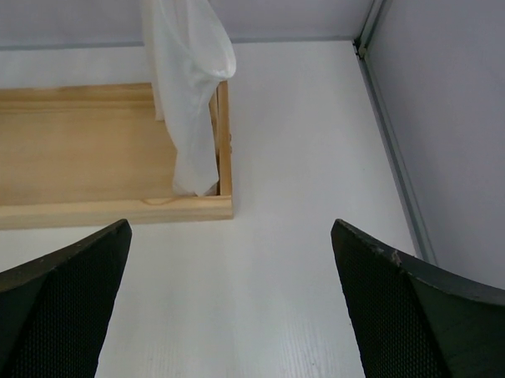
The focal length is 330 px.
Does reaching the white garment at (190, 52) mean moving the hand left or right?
left
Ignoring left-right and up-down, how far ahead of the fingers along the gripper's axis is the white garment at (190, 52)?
approximately 0.120 meters
